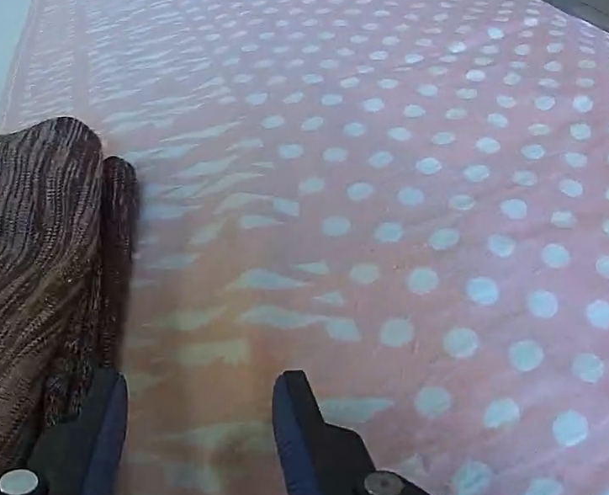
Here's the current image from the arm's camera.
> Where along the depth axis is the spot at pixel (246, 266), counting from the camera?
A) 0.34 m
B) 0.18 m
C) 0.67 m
B) 0.18 m
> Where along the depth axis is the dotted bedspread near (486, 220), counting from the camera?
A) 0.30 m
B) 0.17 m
B) 0.17 m
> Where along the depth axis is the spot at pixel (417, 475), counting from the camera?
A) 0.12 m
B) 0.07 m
A) 0.12 m
